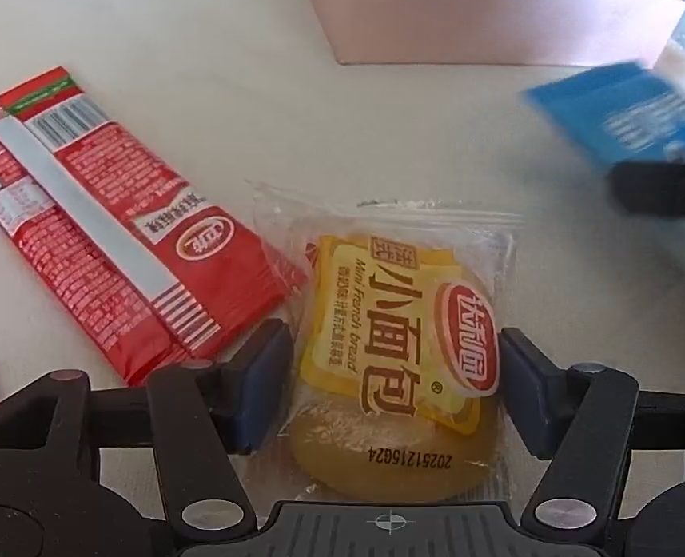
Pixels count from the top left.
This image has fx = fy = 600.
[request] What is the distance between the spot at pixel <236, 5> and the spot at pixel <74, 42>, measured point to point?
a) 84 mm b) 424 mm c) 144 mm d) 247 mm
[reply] a) 84 mm
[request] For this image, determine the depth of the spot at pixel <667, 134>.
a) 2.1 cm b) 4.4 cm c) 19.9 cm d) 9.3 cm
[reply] c) 19.9 cm
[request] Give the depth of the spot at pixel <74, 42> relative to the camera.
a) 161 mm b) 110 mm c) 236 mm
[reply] c) 236 mm
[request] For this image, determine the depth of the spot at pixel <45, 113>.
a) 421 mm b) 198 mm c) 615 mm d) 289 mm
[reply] b) 198 mm
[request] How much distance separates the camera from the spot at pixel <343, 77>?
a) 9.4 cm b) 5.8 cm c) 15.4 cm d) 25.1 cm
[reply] d) 25.1 cm
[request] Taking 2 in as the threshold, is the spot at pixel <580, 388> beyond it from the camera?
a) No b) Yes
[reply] b) Yes
